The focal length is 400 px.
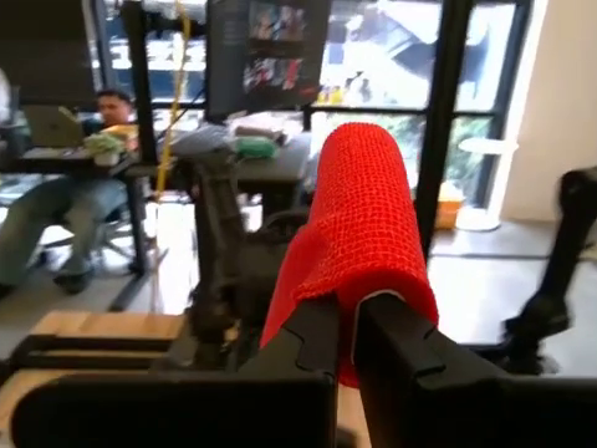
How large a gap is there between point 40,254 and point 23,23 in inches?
64.96

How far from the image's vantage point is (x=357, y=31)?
9.751 ft

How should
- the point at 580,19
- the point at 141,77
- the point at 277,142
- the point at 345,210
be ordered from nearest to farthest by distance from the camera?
the point at 345,210 < the point at 141,77 < the point at 277,142 < the point at 580,19

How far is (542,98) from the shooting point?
2959 mm

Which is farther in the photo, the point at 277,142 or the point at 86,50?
the point at 86,50

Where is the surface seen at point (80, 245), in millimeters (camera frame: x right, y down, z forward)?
(-1217, 122, 2237)

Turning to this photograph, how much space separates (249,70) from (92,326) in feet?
2.346

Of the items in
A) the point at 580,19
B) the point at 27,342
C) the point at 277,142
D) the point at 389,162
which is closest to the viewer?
the point at 389,162

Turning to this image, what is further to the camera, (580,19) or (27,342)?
(580,19)

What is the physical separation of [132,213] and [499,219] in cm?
280.3

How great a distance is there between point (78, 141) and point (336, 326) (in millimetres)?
2301

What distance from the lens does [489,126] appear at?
3.192m

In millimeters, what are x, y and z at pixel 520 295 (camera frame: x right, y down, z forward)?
(1274, 411, 2286)

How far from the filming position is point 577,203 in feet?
2.093

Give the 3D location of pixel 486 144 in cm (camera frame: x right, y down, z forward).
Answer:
(144.9, -60.7, 308.2)

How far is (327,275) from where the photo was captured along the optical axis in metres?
0.093

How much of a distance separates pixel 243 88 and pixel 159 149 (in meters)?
0.288

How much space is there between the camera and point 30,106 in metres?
2.132

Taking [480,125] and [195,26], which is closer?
[195,26]

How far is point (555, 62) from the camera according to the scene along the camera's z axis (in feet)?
9.383

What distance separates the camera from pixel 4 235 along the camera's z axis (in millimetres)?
2156

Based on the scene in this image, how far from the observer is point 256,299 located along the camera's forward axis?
358mm

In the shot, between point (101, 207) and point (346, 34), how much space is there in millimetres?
2091
